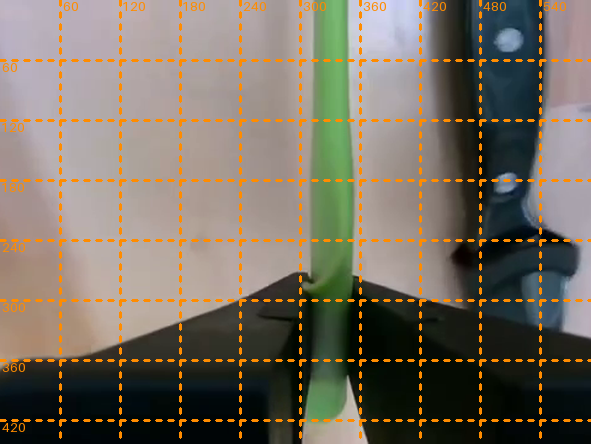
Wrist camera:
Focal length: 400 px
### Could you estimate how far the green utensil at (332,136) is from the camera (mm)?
91 mm.

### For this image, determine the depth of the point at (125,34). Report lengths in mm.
107 mm.

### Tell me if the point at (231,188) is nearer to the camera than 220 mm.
Yes.

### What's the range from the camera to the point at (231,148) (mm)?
119 mm.

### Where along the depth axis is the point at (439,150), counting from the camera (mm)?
121 mm.

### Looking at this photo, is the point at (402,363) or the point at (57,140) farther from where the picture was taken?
The point at (57,140).

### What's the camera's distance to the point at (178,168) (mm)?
120 mm.

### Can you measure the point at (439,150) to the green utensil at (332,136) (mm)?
47 mm.

